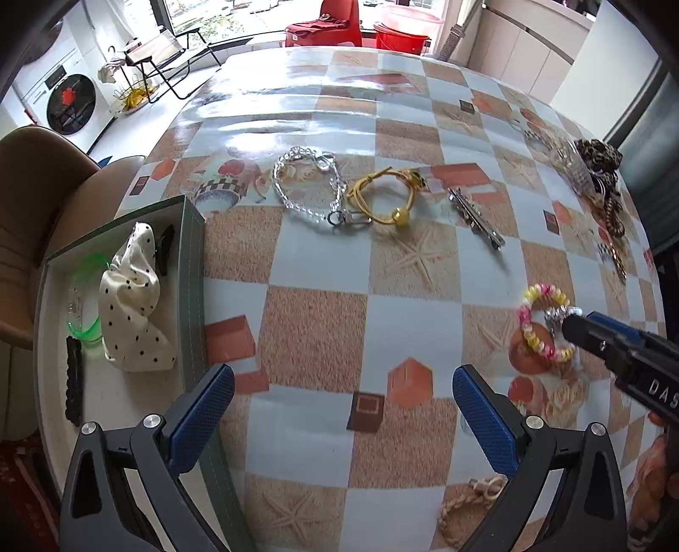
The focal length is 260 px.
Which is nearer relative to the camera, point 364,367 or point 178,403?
point 178,403

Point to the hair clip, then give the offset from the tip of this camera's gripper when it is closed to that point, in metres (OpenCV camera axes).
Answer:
[475,219], offset (0.107, -0.092, 0.055)

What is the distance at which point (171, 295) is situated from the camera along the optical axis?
0.532 ft

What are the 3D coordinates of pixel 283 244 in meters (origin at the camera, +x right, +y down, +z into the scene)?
(-0.042, -0.032, 0.182)

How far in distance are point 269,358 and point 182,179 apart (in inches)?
7.52

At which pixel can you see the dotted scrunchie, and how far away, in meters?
[132, 306], 0.115 meters

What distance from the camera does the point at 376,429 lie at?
145 mm

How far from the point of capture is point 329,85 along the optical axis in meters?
0.249

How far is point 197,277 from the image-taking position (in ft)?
0.527

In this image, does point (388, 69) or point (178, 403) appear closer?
point (178, 403)

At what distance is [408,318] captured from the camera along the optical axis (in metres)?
0.167

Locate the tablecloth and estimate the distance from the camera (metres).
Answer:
(408,314), 0.167 metres

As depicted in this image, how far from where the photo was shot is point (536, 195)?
0.208 m

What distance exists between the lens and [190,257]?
153 millimetres

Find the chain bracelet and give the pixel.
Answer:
[306, 187]

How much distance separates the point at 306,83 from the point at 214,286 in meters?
0.272

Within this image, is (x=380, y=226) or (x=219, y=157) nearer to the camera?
(x=380, y=226)

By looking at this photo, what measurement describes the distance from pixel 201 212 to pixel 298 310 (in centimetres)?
12.2

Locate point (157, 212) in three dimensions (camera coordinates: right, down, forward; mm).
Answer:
(-141, -59, 157)

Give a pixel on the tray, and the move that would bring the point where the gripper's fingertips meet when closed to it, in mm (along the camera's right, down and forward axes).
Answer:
(191,272), offset (-100, -46, 22)

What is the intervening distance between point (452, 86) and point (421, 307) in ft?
1.054

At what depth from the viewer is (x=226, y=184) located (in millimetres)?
200
